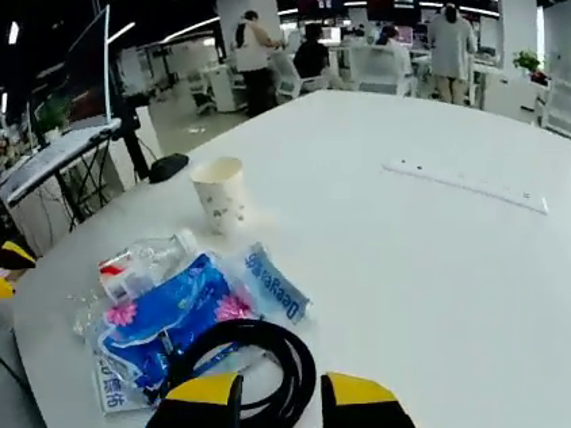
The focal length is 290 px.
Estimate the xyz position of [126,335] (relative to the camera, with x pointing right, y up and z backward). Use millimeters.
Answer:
(-136, -101, -201)

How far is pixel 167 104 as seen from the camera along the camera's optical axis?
14.254 ft

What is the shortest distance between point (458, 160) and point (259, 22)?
123.85 inches

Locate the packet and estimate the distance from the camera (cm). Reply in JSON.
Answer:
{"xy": [172, 313], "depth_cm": 22.8}

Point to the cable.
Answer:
[248,367]

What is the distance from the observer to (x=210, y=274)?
236 mm

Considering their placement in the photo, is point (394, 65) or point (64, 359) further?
point (394, 65)

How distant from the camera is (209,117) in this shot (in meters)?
3.939

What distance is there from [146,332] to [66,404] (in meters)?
0.133

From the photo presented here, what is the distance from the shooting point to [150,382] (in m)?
0.179

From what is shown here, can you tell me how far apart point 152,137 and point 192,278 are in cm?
196.2

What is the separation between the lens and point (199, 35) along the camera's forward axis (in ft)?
14.384

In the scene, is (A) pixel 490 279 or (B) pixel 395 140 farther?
(B) pixel 395 140

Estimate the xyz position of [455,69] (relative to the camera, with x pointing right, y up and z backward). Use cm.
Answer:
(152.5, 133.1, -200.6)

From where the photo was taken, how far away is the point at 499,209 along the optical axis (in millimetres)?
328

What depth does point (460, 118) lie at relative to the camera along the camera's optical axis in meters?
0.676

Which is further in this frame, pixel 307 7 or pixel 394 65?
pixel 307 7

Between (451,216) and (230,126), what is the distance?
328.3 cm

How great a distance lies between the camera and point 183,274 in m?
0.278
